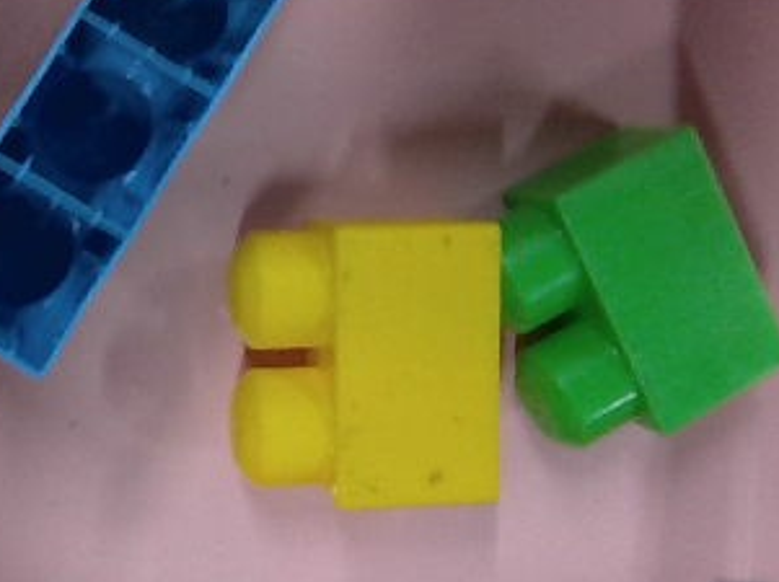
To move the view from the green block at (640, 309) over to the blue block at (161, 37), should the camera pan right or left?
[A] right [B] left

[B]

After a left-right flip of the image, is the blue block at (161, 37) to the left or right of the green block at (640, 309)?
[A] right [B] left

[A]

